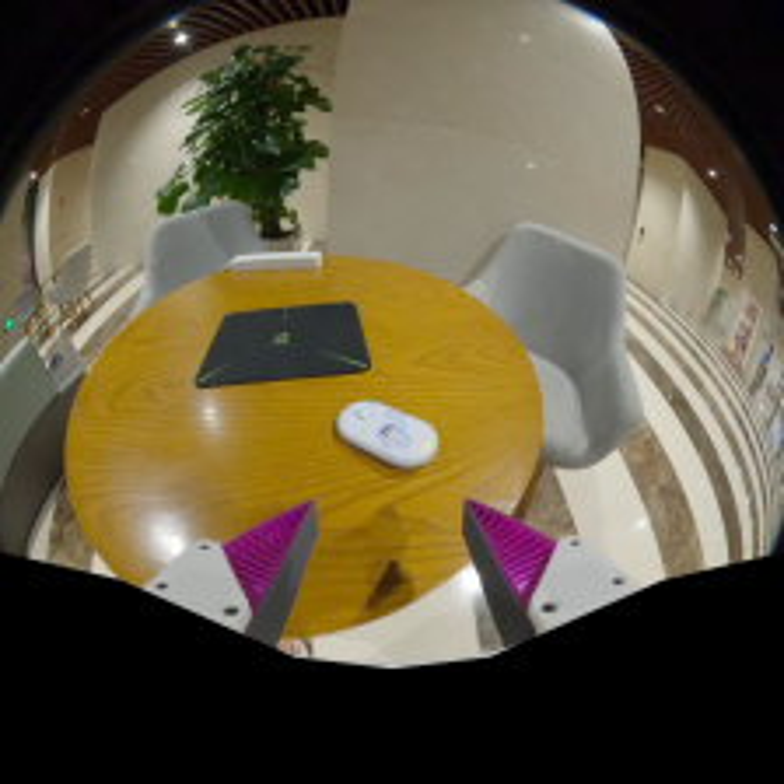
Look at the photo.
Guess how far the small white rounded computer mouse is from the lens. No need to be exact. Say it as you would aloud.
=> thirty centimetres
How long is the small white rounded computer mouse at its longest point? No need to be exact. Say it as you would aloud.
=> eleven centimetres
